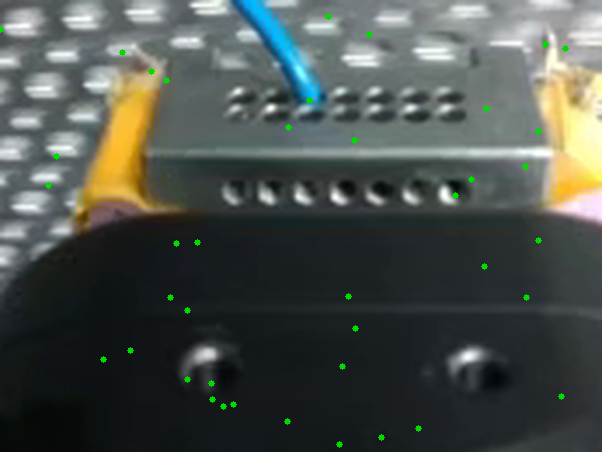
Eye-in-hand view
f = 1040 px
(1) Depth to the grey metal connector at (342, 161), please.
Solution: About 119mm.
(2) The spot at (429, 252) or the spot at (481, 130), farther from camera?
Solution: It's the spot at (481, 130).
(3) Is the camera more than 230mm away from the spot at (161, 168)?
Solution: no
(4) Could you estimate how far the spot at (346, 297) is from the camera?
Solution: Maybe 83mm.
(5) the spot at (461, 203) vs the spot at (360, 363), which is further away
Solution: The spot at (461, 203) is further.
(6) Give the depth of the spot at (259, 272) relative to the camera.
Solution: 86mm or so.
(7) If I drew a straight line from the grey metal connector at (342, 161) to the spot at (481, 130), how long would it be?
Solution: Roughly 17mm.
